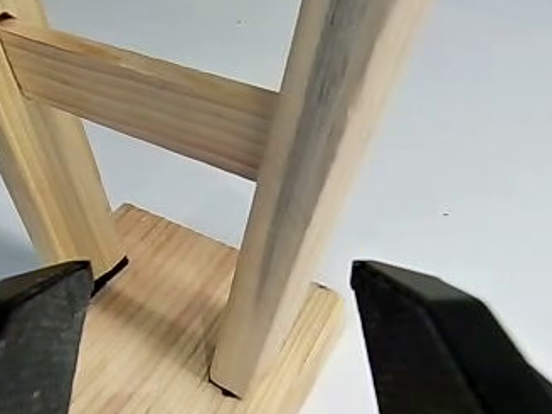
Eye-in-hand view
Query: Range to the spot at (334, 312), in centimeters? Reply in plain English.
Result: From the viewpoint of this photo, the spot at (334, 312) is 22.7 centimeters away.
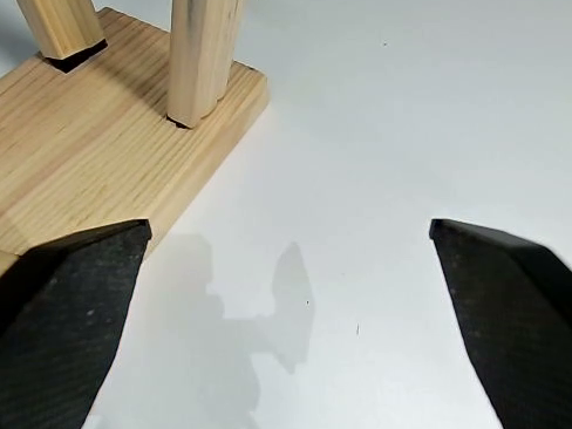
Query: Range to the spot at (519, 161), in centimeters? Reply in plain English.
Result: From the viewpoint of this photo, the spot at (519, 161) is 23.6 centimeters away.
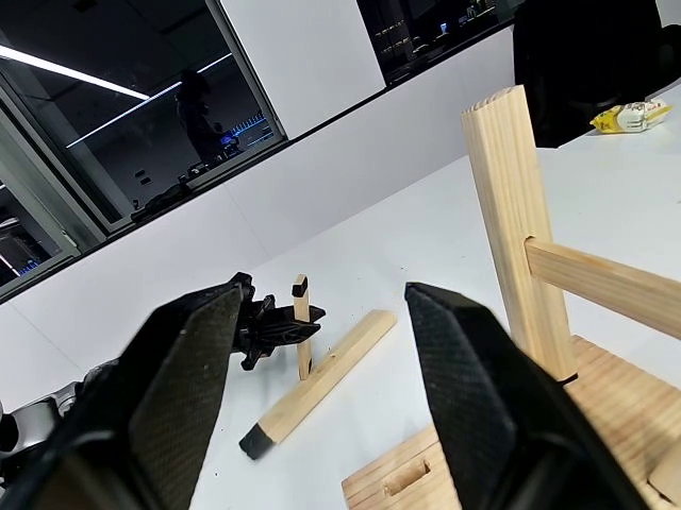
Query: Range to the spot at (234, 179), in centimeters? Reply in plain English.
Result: From the viewpoint of this photo, the spot at (234, 179) is 135.9 centimeters away.
